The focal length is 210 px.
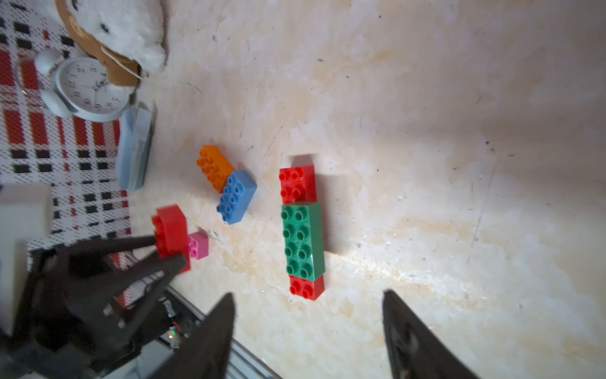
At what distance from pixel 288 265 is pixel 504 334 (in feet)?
0.543

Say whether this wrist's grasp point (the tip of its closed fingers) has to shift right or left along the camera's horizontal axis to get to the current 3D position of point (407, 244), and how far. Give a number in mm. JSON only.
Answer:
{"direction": "right", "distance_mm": 85}

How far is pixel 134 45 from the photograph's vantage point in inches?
13.37

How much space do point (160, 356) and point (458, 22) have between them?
0.837 metres

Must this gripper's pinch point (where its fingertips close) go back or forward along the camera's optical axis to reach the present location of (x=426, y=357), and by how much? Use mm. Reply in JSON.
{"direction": "back", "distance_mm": 30}

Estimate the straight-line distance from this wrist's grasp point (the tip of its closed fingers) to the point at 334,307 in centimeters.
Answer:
15.2

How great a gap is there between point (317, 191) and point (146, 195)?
48.0 centimetres

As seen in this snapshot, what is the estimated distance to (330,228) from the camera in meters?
0.219

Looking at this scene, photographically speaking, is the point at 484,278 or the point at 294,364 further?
the point at 294,364

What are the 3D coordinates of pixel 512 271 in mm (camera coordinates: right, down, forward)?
(139, 53, 142)

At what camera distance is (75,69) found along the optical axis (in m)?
0.403

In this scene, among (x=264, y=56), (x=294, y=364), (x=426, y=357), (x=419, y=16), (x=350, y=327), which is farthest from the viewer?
(x=294, y=364)

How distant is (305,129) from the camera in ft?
0.739

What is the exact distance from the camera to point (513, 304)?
5.64 inches

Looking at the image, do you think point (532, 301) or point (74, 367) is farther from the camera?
point (74, 367)

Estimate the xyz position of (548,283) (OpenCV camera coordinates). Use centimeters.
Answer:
(15.3, 5.7, 13.3)

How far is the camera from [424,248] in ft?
0.559

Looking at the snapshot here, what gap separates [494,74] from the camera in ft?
0.452

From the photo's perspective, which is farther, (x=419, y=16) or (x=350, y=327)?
(x=350, y=327)

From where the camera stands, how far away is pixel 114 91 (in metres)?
0.426

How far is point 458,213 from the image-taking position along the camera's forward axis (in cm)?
15.6

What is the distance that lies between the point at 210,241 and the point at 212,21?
0.307m

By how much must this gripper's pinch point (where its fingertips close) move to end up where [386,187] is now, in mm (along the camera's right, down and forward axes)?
(69, -50, 88)

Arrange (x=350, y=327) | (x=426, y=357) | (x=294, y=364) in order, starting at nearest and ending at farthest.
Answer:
(x=426, y=357)
(x=350, y=327)
(x=294, y=364)

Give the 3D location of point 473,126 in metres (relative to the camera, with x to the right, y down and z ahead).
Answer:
(0.117, -0.039, 0.147)

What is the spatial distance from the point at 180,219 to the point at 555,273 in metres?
0.293

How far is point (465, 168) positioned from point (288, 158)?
6.40 inches
